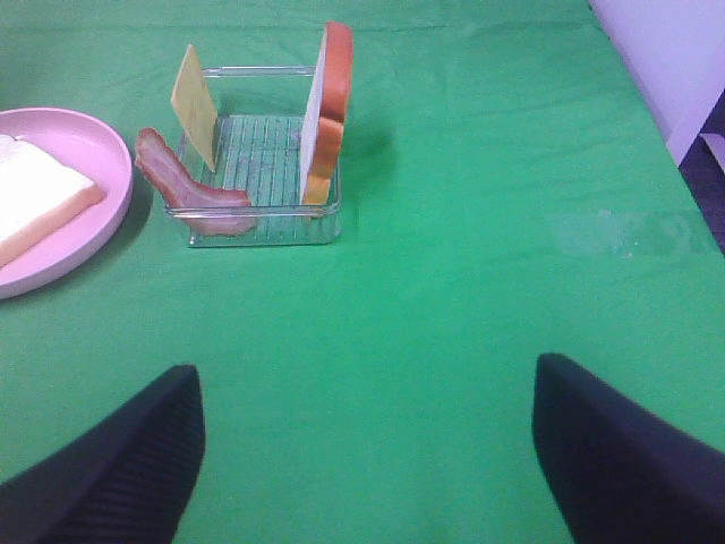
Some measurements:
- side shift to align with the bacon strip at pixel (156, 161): left 145 millimetres
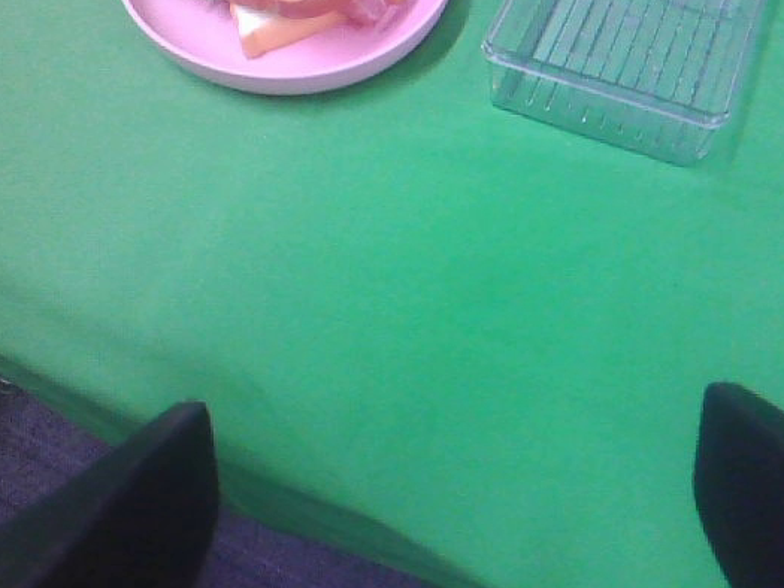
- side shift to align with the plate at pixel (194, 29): left 143 millimetres
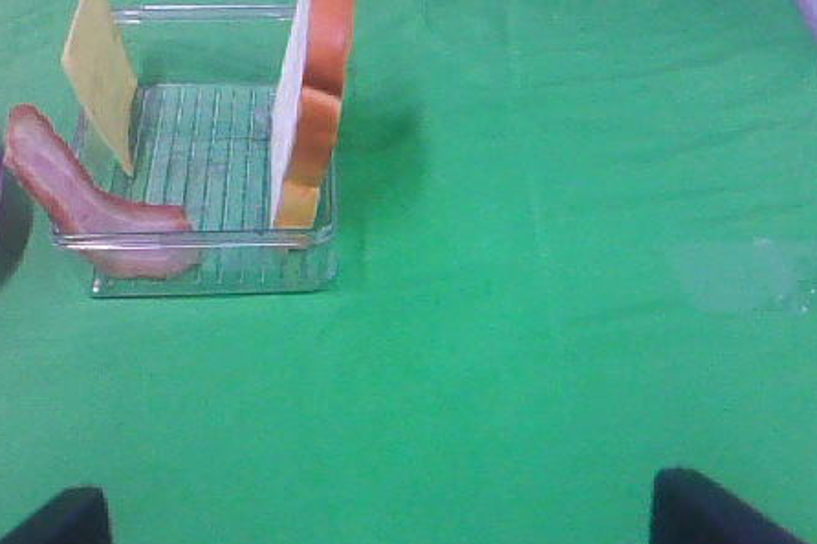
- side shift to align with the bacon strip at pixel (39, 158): left 145 millimetres
